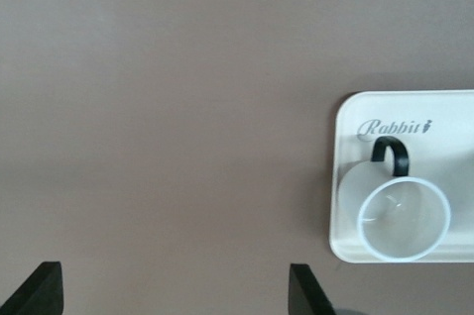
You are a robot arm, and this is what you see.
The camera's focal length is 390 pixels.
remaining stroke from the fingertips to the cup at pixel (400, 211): 314 mm
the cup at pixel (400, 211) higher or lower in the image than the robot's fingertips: higher
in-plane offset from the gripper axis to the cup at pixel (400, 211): right: 262 mm, down: 57 mm
